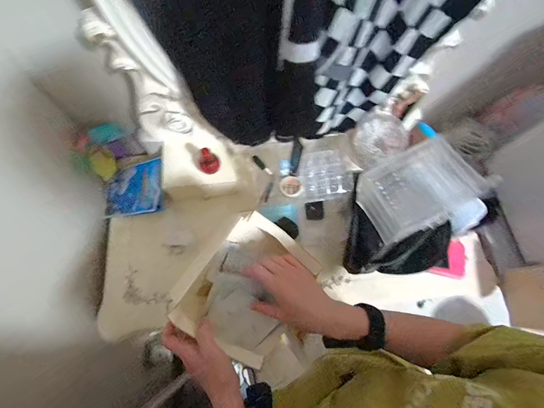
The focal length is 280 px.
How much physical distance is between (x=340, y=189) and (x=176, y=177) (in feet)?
1.283

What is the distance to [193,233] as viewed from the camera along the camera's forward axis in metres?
0.700

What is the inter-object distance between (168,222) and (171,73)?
0.348m

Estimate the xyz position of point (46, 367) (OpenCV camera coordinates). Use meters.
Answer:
(-0.407, 0.295, 0.501)

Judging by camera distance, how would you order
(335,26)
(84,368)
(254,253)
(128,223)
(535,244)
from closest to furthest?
(335,26)
(254,253)
(84,368)
(128,223)
(535,244)

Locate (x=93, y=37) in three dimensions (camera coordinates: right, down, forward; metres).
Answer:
(-0.267, -0.249, 0.418)

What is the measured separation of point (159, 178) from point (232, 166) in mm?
178

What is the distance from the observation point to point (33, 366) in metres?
0.483

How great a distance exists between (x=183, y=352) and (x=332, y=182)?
0.443m

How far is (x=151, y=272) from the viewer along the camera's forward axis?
676mm

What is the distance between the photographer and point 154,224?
26.89 inches

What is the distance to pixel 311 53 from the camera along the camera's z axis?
378 mm

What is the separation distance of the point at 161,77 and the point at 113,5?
0.131 metres

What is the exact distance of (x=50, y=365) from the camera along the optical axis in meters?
0.507

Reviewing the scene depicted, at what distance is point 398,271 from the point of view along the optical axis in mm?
645

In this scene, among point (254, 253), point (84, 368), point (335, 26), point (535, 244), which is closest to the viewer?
point (335, 26)

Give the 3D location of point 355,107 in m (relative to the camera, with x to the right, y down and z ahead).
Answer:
(0.176, -0.205, 0.590)

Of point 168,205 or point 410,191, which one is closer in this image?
point 410,191

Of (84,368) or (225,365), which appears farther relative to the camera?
(84,368)

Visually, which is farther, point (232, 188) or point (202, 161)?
point (232, 188)

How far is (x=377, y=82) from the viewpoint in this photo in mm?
511

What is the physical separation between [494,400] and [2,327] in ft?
2.227

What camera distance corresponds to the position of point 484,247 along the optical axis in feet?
2.364
